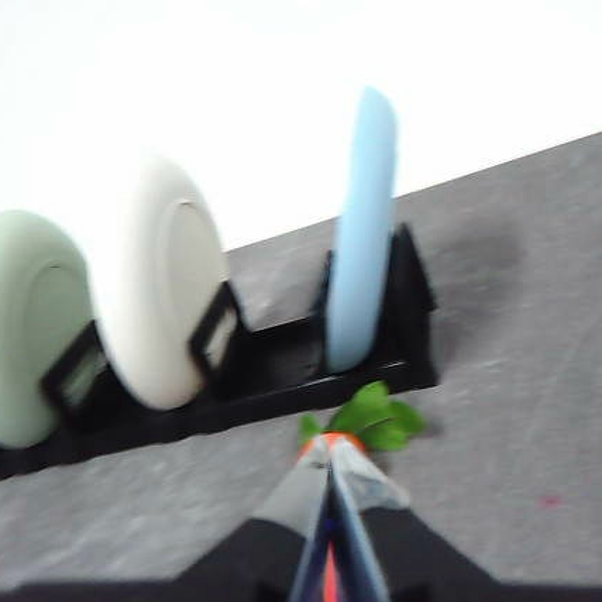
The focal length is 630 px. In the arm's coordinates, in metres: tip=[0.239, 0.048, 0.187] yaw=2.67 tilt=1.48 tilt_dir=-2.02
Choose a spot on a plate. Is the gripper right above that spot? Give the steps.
Plate: pixel (20, 306)
Going straight down, the gripper lands: below the image
Error right in the image ≈ -0.251 m
Error up in the image ≈ 0.325 m
Image right, in the arm's axes = (cos(yaw), sin(yaw)) = (cos(2.67), sin(2.67)) = (-0.891, 0.454)
Image up, in the arm's axes = (-sin(yaw), cos(yaw)) = (-0.454, -0.891)
Move = error right · image right + error up · image up = -0.251 · (-0.891, 0.454) + 0.325 · (-0.454, -0.891) = (0.076, -0.404) m
New position = tip + move = (0.239, 0.048) + (0.076, -0.404) = (0.315, -0.356) m
Length of the move = √(0.076² + (-0.404)²) = 0.411 m
Lined up (within 0.02 m)? 0.411 ≥ 0.02, so no
